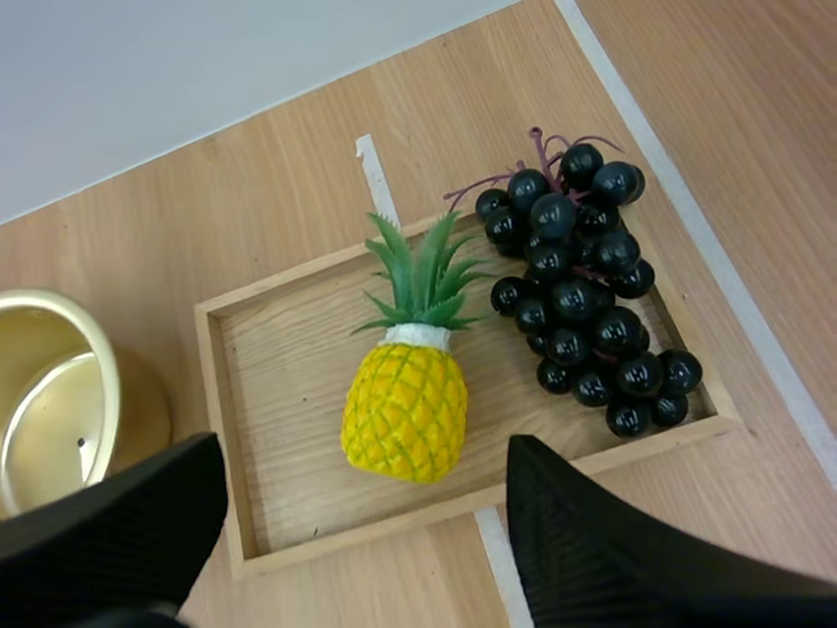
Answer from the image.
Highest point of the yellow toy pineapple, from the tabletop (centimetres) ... 7
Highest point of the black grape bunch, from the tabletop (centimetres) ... 7
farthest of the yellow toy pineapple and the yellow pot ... yellow pot
